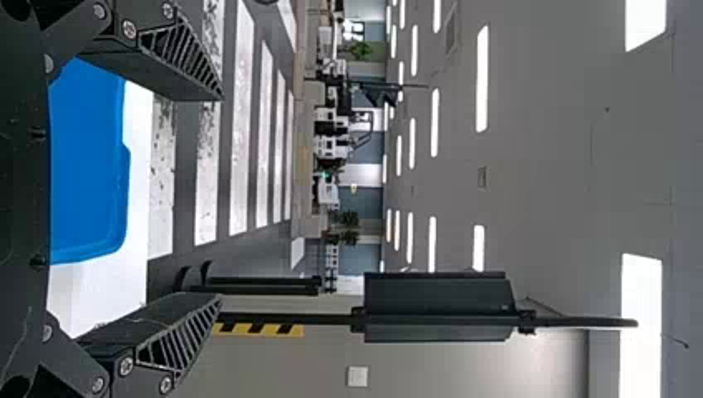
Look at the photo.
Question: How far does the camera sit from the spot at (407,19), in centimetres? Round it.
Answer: That's 824 centimetres.

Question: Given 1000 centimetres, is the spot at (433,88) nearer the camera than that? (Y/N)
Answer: Y

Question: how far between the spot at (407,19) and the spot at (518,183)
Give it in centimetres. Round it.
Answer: It's about 631 centimetres.

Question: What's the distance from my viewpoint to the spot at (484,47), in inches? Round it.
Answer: Its depth is about 167 inches.

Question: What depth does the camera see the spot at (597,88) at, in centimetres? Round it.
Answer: 232 centimetres.

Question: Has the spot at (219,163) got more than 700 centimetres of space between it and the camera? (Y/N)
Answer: N

